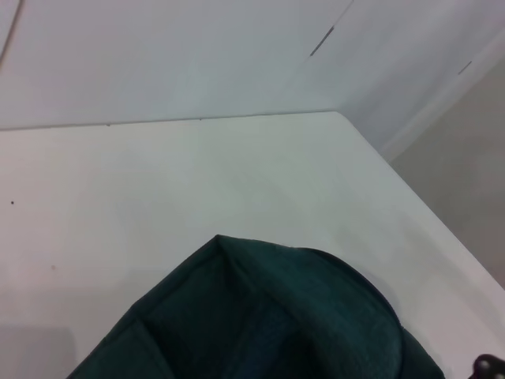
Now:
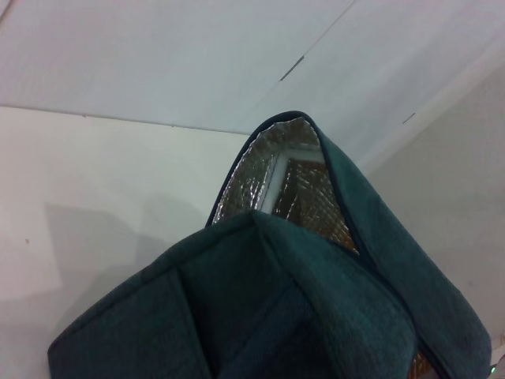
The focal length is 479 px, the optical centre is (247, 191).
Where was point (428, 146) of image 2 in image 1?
[489, 94]
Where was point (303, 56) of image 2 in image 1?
[332, 27]
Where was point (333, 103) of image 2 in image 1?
[374, 68]
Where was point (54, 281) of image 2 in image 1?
[84, 307]
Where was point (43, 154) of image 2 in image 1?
[67, 174]
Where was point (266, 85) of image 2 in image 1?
[295, 64]
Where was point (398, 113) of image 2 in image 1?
[452, 64]
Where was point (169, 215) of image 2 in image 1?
[200, 217]
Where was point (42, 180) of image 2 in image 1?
[67, 202]
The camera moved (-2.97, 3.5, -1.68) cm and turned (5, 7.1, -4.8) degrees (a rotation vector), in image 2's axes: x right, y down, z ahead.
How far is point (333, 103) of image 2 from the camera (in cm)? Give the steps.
Match in image 1: (374, 68)
Lens distortion: small
Without the rotation = (374, 68) rotated by (-5, -7.1, 4.8) degrees = (318, 122)
Parallax in y = 122 - 103 = 19 px
Pixels from centre = 122 - 191 = -69 px
Depth = (focal length * move down - pixels from centre * move ahead) / parallax = (479 * 3.5 - (-69) * (-1.68)) / 19 = (1676.5 - 115.92) / 19 = 1560.58 / 19 = 82.1 cm
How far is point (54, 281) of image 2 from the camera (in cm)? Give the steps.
Match in image 1: (84, 307)
Lens distortion: small
Without the rotation = (84, 307) rotated by (-5, -7.1, 4.8) degrees = (-3, 342)
Parallax in y = 342 - 281 = 61 px
Pixels from centre = 342 - 191 = 151 px
Depth = (focal length * move down - pixels from centre * move ahead) / parallax = (479 * 3.5 - 151 * (-1.68)) / 61 = (1676.5 - (-253.68)) / 61 = 1930.18 / 61 = 31.6 cm
